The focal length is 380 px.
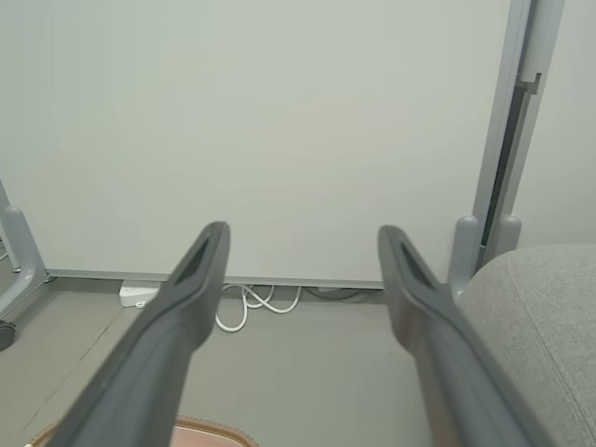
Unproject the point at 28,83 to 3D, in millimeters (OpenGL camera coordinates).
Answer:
(-497, 257, -683)

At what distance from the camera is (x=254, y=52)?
614 millimetres

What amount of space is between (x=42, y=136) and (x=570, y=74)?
3.105 feet

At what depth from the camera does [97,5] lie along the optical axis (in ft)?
1.986

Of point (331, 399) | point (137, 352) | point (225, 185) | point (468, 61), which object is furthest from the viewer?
point (225, 185)

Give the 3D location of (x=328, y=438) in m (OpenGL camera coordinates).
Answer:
(0.048, -0.339, -0.593)

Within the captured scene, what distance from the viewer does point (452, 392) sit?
63 mm

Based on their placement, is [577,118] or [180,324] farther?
[577,118]

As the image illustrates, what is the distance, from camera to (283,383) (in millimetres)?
687

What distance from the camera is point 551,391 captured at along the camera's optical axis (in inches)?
10.99

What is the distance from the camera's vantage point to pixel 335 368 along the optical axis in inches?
27.97

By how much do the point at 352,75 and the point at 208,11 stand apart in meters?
0.252

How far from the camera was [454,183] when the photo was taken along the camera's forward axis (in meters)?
0.681

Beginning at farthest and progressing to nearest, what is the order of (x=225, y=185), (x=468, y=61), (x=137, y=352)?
(x=225, y=185)
(x=468, y=61)
(x=137, y=352)

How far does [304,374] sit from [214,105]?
516 mm

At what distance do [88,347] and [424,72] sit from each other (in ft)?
2.714

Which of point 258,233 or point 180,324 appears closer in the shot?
point 180,324

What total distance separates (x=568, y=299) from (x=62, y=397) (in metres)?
0.784

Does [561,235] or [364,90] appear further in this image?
[561,235]

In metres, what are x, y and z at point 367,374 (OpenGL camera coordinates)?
(0.128, -0.280, -0.698)

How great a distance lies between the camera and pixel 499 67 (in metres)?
0.580

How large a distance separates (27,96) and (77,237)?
0.306 m

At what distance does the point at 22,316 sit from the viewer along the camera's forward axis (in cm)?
86.9
